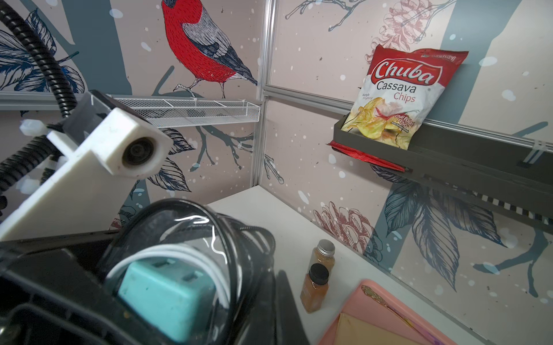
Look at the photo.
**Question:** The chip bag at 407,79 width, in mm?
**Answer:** 159 millimeters

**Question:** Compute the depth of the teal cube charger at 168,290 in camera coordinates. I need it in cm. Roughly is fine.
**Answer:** 8 centimeters

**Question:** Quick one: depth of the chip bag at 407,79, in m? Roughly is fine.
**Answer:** 0.42 meters

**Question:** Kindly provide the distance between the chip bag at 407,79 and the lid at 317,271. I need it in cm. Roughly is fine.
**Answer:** 44 centimeters

